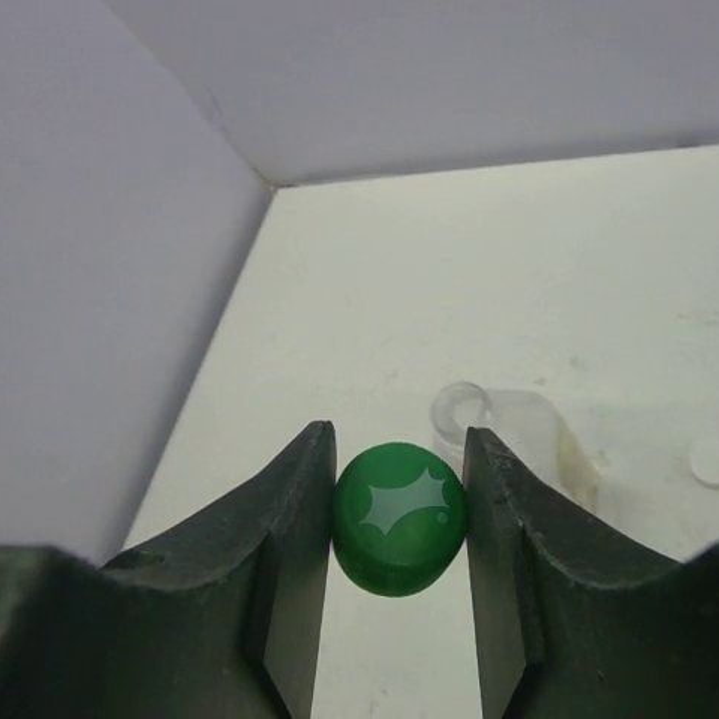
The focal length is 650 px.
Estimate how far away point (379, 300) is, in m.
0.758
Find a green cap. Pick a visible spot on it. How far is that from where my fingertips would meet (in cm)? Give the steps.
Where the fingertips would meet: pixel (398, 438), depth ≈ 14.9 cm
Green cap: pixel (400, 493), depth ≈ 13.1 cm
Ahead = object depth − fingertip depth = 13.1 − 14.9 = -1.8 cm
Right of the fingertips ≈ 0.1 cm
Down from the fingertips ≈ 0.9 cm
Total distance = √(ahead² + right² + down²) = √((-1.8)² + 0.1² + 0.9²) = 2.0 cm
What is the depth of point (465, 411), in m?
0.376
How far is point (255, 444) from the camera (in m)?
0.732
